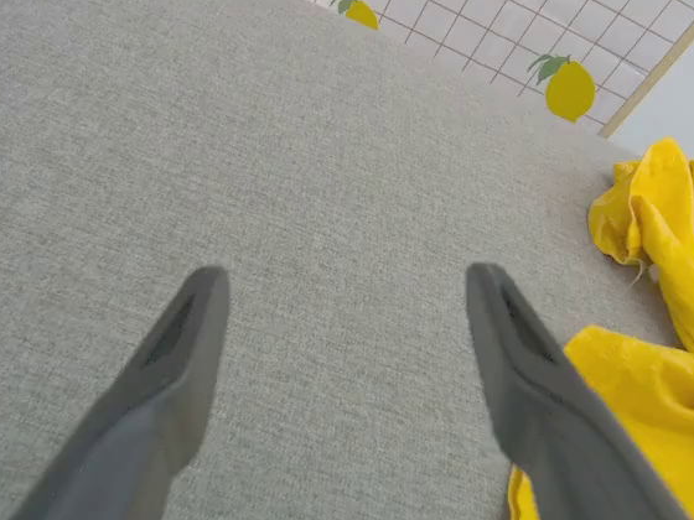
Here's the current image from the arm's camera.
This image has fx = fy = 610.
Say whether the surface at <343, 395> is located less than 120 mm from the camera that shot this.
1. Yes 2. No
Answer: 2
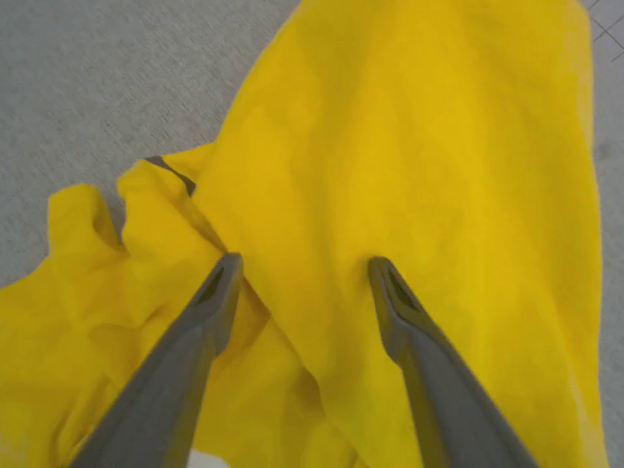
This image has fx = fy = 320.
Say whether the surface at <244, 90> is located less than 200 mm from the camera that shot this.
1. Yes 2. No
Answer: 1
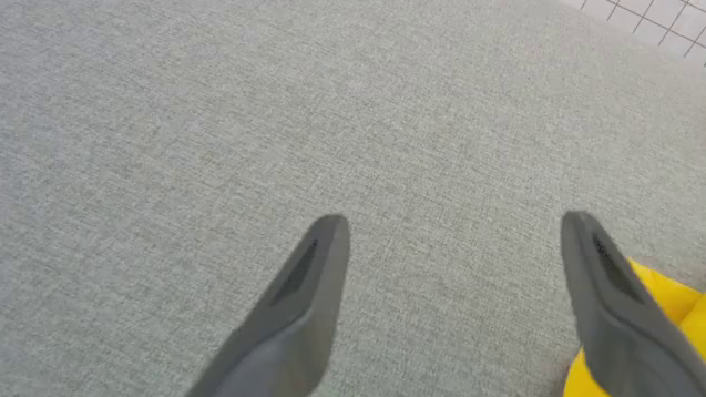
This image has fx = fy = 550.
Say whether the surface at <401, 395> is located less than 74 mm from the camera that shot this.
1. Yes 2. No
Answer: 2
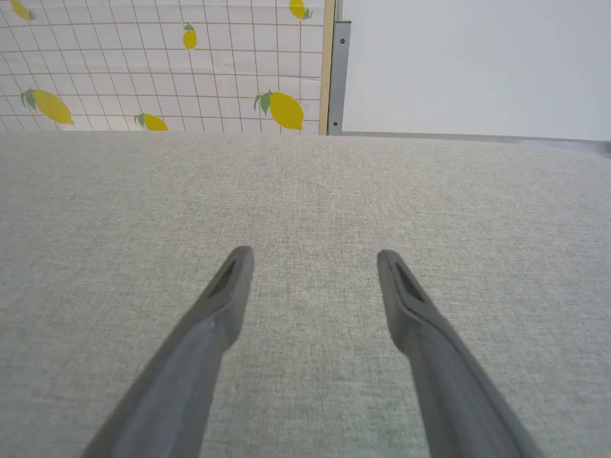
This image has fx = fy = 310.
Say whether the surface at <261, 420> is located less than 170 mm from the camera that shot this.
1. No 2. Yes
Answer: 2
